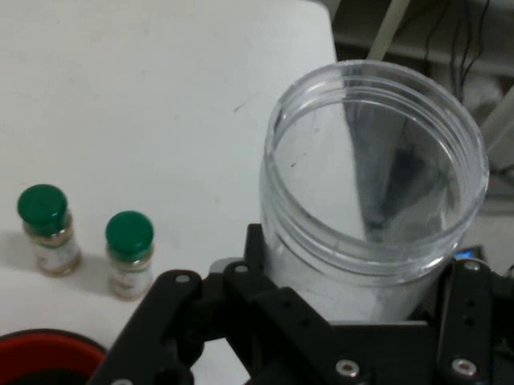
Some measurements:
**Question:** what depth is the jar @ [129, 232] at
Tell me briefly.
**Answer:** The camera is 0.38 m from the jar @ [129, 232].

**Question:** what depth is the red bowl at
Tell me briefly.
**Answer:** The camera is 0.37 m from the red bowl.

**Question:** how wide would u say the jar @ [129, 232] is
Tell me briefly.
**Answer:** Around 0.03 m across.

